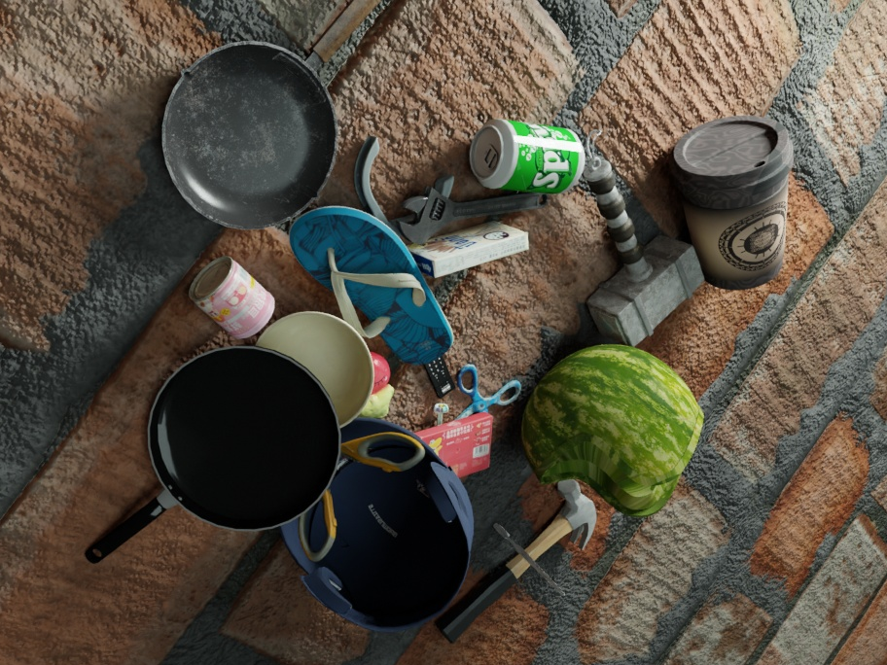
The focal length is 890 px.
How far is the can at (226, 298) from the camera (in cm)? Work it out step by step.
Opposite edges: (201, 270), (264, 326)
Physical size ≈ 9.8 cm
Apparent size = sqrt((264 - 201)^2 + (326 - 270)^2) = 84 px
Depth = focal length * physical size / apparent size = 890 * 9.8 / 84 = 103.8 cm
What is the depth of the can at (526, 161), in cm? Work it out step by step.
Opposite edges: (469, 150), (585, 164)
Physical size ≈ 15.4 cm
Apparent size = sqrt((585 - 469)^2 + (164 - 150)^2) = 117 px
Depth = focal length * physical size / apparent size = 890 * 15.4 / 117 = 117.1 cm
